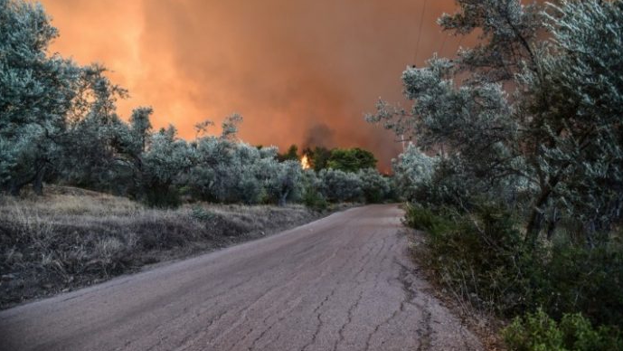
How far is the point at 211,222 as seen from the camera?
17427 millimetres

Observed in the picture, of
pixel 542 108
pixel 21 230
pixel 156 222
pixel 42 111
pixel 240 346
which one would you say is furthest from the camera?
pixel 156 222

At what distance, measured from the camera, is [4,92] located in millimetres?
10533

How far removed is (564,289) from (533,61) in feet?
19.3

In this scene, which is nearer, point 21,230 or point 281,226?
point 21,230

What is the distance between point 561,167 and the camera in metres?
6.73

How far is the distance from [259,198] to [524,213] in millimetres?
31904

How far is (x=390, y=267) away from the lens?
9.44 metres

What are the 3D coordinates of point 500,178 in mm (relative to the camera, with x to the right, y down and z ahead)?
(5272, 89, 10416)

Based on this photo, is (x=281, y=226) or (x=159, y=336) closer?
(x=159, y=336)

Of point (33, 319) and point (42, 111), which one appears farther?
point (42, 111)

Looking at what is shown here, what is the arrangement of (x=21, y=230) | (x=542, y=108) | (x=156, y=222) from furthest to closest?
(x=156, y=222) > (x=21, y=230) > (x=542, y=108)

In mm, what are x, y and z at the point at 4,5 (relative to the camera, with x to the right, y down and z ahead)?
(-9363, -5177, 11417)

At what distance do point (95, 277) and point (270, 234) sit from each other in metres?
10.9

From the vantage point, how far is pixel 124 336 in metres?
5.23

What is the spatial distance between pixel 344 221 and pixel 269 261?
14819 mm

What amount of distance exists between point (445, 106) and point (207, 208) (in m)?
16.2

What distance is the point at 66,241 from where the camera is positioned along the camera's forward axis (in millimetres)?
10116

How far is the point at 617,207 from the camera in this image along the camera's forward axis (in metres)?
5.80

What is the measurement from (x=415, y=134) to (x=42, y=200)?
19.8 metres

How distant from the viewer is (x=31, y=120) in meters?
11.5

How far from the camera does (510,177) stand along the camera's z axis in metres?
11.0

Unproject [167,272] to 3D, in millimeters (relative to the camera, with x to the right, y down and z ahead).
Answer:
(-3713, 2510, 9644)
